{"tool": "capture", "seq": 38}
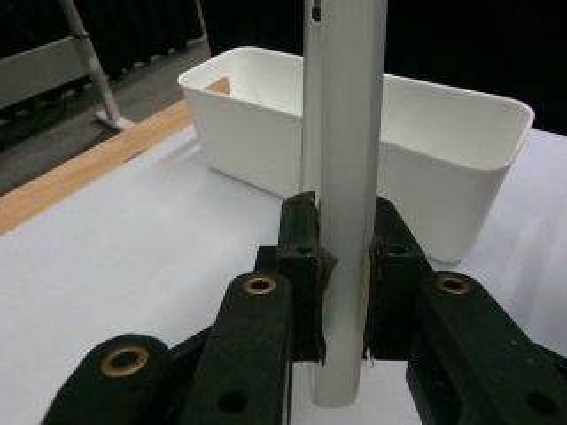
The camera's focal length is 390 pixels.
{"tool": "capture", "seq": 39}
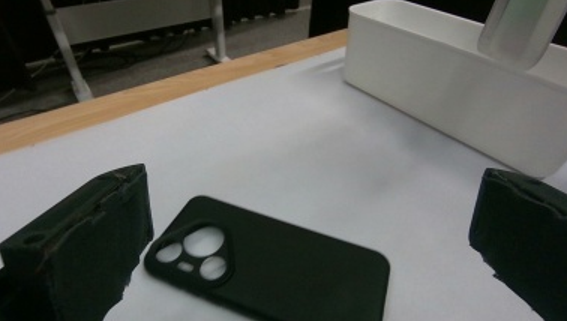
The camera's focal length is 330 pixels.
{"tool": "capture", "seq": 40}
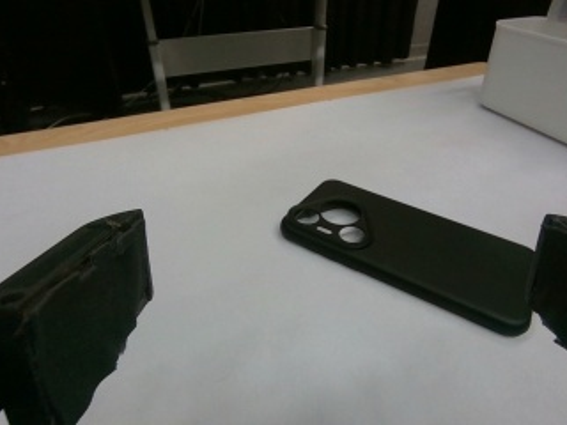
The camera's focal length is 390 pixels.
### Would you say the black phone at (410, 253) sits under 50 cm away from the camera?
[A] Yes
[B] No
A

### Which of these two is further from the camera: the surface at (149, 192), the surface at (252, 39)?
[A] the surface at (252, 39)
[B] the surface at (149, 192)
A

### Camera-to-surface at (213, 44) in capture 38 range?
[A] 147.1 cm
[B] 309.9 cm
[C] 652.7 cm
A

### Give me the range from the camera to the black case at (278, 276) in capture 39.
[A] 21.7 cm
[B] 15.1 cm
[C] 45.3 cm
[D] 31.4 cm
A

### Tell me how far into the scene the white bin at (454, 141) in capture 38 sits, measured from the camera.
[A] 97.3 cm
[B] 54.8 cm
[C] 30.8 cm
C

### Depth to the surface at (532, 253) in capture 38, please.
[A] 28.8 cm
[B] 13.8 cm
A

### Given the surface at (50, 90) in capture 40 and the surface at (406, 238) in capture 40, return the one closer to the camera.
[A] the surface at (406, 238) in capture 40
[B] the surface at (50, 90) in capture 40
A

